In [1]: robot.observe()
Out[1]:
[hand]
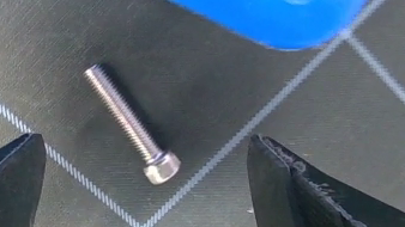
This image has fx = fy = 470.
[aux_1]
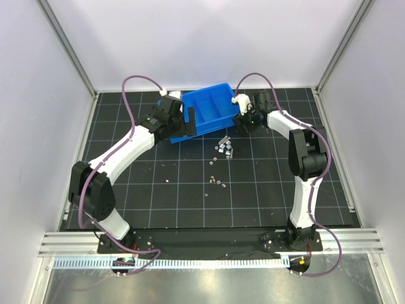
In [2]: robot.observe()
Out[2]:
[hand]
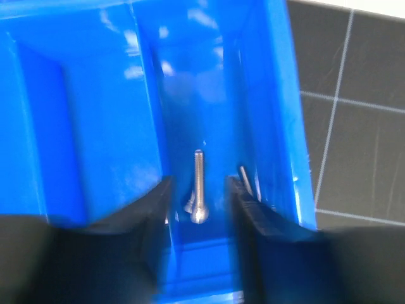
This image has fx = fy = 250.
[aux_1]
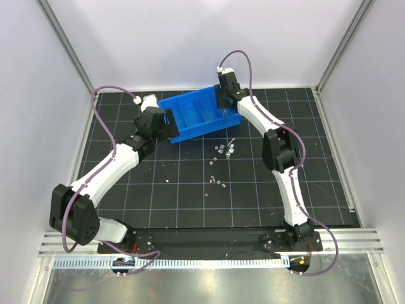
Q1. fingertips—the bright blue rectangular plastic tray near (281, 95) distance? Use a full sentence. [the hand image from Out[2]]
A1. The distance from the fingertips to the bright blue rectangular plastic tray near (281, 95) is 7.2 centimetres.

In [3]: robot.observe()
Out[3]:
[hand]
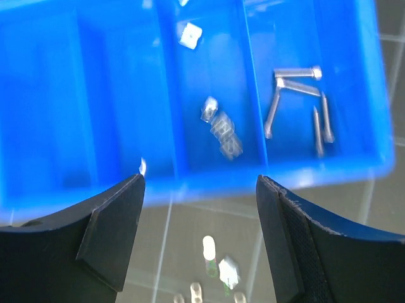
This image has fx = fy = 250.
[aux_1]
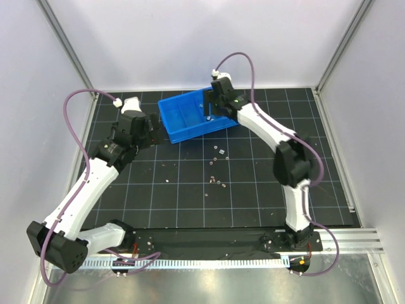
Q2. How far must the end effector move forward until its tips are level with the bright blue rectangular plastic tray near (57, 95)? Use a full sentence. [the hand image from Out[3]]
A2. The approach depth from the fingertips to the bright blue rectangular plastic tray near (57, 95) is about 16.4 centimetres.

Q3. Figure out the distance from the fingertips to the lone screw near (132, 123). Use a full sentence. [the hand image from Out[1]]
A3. Distance from the claw tips to the lone screw near (132, 123) is estimated at 2.5 centimetres.

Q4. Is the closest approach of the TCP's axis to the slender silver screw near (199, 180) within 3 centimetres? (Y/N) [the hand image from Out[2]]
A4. N

